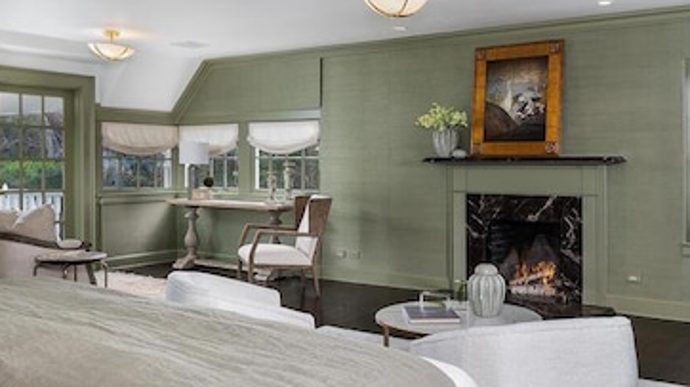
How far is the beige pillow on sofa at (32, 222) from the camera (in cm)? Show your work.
Edge pixels: (12, 227), (57, 227)
True span ≈ 33.9 cm
Apparent span = 57 − 12 = 45 px
Focal length ≈ 780 px
Distance from the camera = focal length × true span ÷ apparent span = 780 × 33.9 ÷ 45 = 587.6 cm
